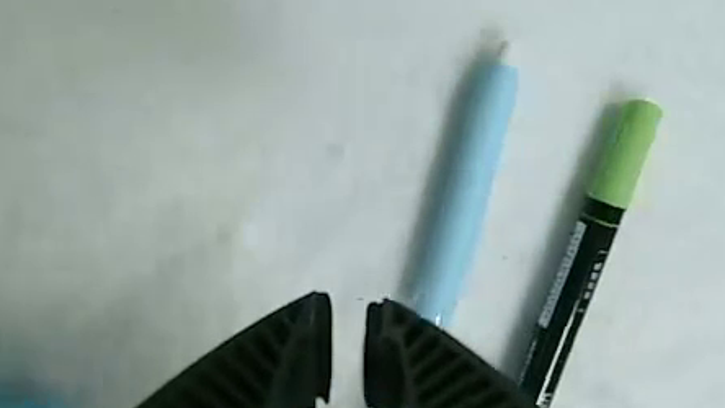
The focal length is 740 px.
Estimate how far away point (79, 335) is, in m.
0.21
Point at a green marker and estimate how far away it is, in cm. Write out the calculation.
Location: (609, 196)
Edges: (566, 243), (606, 259)
Size in pixels = sqrt((606 - 566)^2 + (259 - 243)^2) = 43 px
Physical size ≈ 1.1 cm
Depth = focal length * physical size / size in pixels = 740 * 1.1 / 43 = 18.9 cm
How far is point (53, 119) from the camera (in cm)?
19.8
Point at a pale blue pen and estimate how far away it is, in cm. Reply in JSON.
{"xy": [471, 160], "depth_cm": 19.3}
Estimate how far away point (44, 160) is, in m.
0.20
